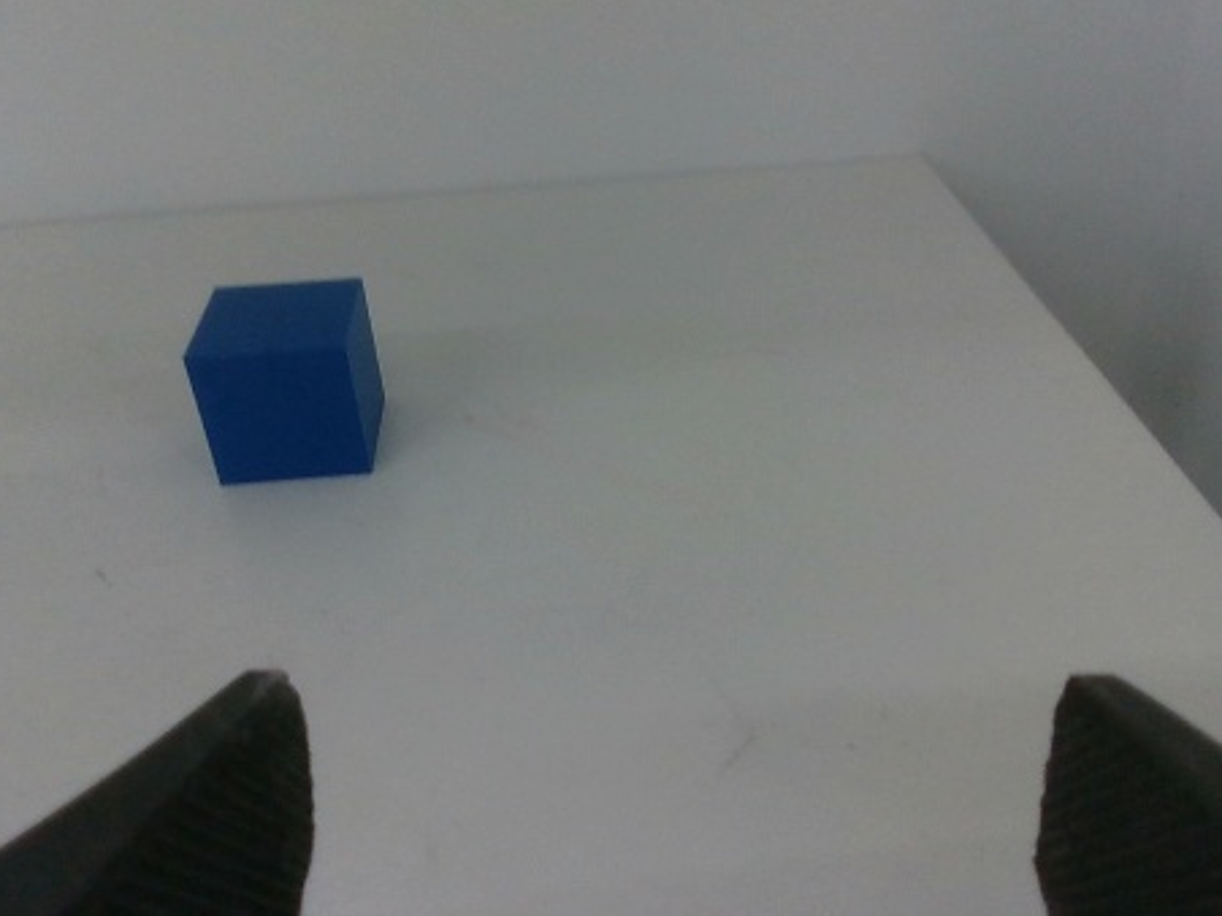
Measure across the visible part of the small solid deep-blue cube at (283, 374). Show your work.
Physical size ~ 6.8 cm
Endpoints: (276, 286), (292, 478)
Apparent size = sqrt((292 - 276)**2 + (478 - 286)**2) = 193 px
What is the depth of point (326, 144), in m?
0.613
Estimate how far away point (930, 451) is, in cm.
41.1
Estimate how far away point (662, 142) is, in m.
0.625
